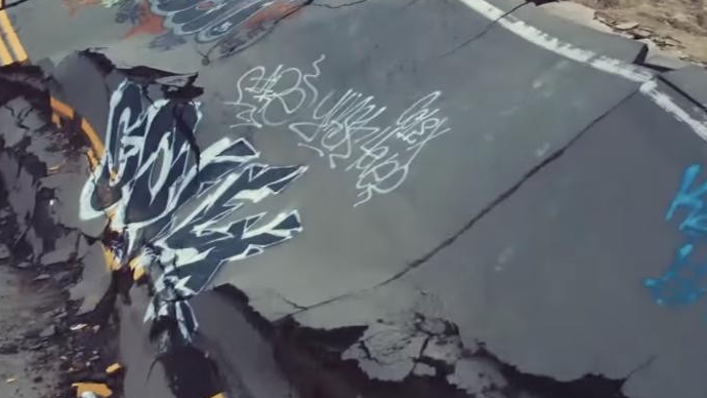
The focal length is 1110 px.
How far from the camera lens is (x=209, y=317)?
674 cm

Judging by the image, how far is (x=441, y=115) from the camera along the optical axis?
277 inches

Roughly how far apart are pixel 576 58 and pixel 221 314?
2.61m

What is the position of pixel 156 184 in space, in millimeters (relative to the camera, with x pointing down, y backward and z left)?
(-113, -8416, 1512)

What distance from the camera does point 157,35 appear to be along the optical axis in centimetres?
1008

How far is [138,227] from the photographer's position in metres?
8.28

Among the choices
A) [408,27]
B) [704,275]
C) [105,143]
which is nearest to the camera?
[704,275]

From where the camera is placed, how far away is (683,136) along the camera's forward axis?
569 cm

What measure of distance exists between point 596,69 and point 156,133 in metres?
3.75

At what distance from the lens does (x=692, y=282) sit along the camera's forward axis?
5157 millimetres

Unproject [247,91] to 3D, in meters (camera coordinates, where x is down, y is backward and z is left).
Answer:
(-0.82, -8.38, 0.81)

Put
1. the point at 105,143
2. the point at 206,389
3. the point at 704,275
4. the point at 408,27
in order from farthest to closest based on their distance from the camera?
the point at 105,143 → the point at 408,27 → the point at 206,389 → the point at 704,275

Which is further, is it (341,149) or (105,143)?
(105,143)

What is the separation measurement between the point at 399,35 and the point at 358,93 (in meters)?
0.57

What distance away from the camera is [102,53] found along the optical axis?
1007cm

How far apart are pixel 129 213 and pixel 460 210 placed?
325cm

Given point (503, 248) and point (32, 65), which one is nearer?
point (503, 248)

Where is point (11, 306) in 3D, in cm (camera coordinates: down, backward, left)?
(86, -870, 272)

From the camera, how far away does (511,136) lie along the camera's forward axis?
6460 millimetres

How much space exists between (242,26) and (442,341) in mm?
4392

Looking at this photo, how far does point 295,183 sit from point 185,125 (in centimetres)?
160

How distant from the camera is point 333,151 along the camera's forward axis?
7.38 metres

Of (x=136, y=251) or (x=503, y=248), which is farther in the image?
(x=136, y=251)
